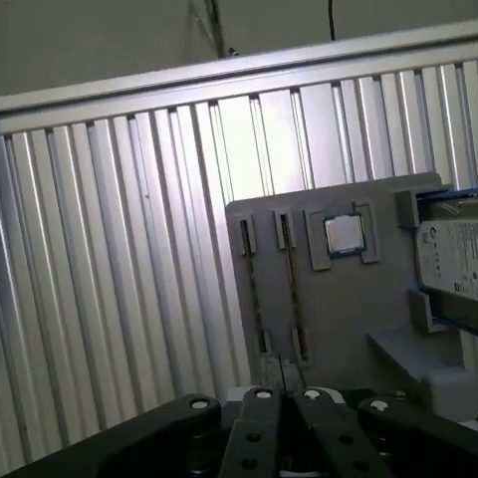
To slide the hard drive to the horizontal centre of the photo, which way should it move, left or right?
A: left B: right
A: left
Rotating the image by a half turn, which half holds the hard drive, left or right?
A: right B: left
B: left
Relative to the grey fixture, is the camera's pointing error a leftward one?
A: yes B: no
A: yes
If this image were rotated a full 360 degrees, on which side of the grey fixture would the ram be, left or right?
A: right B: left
B: left
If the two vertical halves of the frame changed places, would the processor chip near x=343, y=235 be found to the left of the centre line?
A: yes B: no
A: yes
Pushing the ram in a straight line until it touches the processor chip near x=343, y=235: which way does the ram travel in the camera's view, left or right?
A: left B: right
B: right
